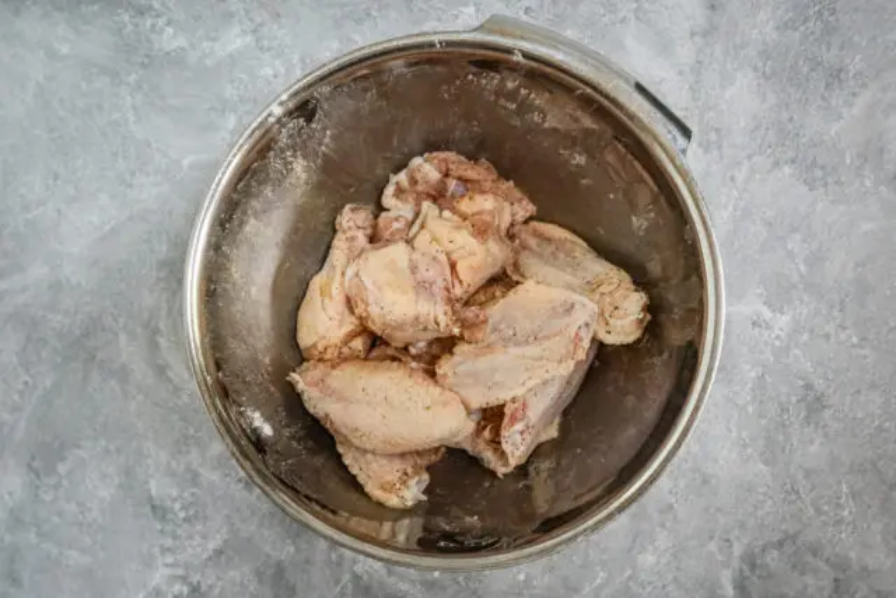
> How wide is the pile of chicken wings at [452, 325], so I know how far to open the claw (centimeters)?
15.9cm
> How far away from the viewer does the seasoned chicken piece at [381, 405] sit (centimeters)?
68.4cm
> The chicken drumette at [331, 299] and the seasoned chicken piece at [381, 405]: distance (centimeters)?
6.2cm
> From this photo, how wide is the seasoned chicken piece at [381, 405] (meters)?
0.047m
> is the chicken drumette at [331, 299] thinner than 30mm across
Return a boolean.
false
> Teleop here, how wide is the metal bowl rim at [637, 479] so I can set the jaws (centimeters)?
26.3cm
